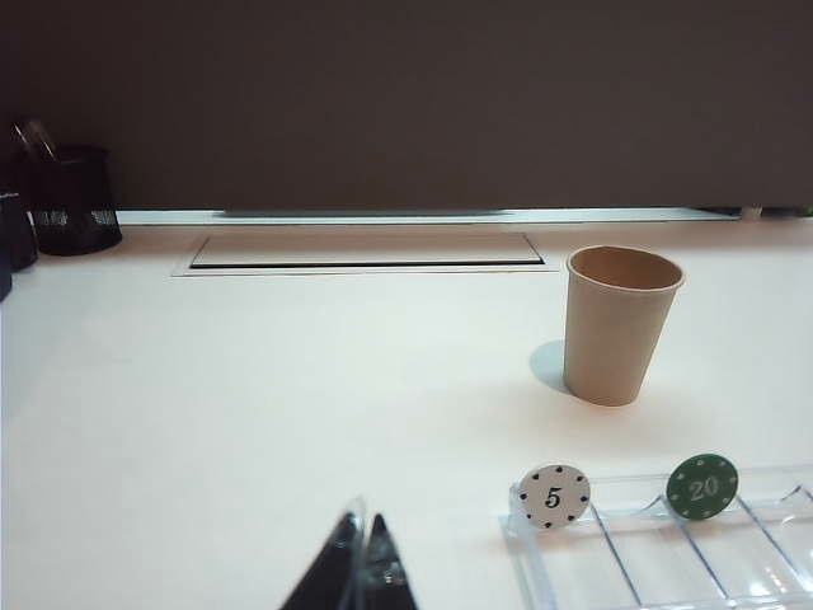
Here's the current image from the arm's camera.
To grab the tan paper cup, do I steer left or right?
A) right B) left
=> A
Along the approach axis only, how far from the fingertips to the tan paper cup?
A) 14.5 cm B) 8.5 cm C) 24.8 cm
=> C
